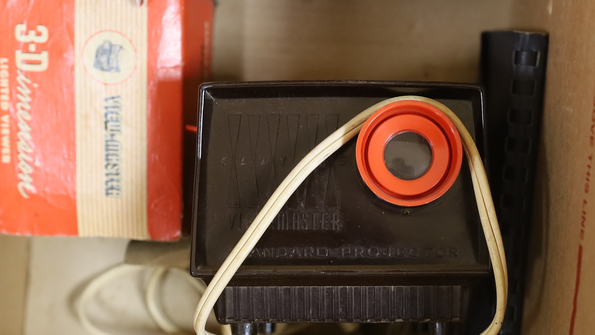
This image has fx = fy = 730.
the spot at pixel <100, 207> or the red lens ring in front:
the red lens ring
point-to-point distance the black perforated plastic strip at <509, 194>–the spot at pixel <85, 55>:
0.238 m
the black perforated plastic strip camera depth:
0.383 m
closest to lens, the spot at pixel <271, 257> or the spot at pixel <85, 55>:
the spot at pixel <271, 257>
depth reading for the black plastic case at <329, 211>:
0.340 m
the spot at pixel <364, 218> camera depth:
0.340 m
straight-line distance the red lens ring at <418, 125> to the black plastic case at <329, 211>:
0.058 m
